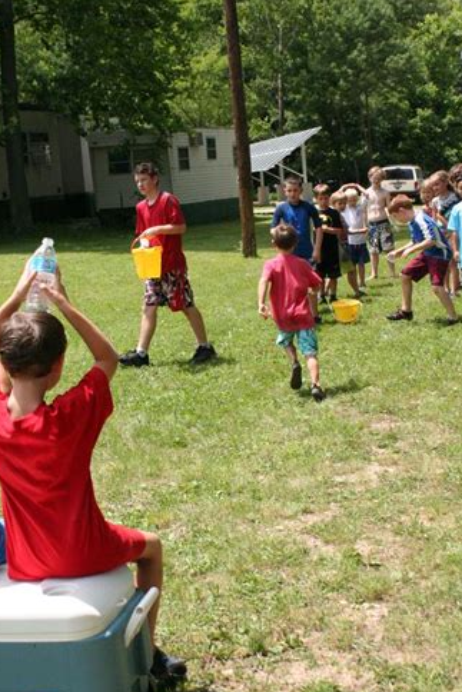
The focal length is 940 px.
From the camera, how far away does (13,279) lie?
62.7 feet

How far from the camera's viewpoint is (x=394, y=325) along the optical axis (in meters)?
10.6

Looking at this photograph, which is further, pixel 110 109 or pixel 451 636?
pixel 110 109

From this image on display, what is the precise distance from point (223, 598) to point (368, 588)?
0.65 meters

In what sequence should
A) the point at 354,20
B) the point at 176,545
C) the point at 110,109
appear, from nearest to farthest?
the point at 176,545 → the point at 110,109 → the point at 354,20

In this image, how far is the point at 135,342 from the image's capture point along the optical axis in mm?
10706

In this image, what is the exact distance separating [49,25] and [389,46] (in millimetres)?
27899

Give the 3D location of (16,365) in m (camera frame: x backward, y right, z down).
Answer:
(-3.11, -0.72, 0.06)

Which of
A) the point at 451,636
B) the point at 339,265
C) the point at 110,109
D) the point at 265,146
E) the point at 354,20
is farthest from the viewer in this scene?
the point at 354,20

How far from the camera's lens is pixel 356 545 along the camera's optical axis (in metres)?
4.77

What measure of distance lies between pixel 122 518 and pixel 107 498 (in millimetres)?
375

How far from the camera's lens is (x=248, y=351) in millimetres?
9782

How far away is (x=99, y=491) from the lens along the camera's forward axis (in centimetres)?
596

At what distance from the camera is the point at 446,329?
10.2 metres

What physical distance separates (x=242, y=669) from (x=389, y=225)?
1128 centimetres

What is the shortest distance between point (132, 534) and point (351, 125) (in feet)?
178

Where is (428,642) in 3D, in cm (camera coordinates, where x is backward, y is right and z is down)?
(-371, 77, 116)

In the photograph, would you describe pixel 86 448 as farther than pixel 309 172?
No

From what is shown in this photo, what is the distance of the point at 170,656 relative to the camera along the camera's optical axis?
11.7ft

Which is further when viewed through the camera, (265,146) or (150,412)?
(265,146)

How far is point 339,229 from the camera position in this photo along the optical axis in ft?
39.3

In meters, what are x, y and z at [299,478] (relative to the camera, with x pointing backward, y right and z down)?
(-5.85, 0.42, 0.82)

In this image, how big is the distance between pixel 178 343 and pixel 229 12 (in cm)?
1037
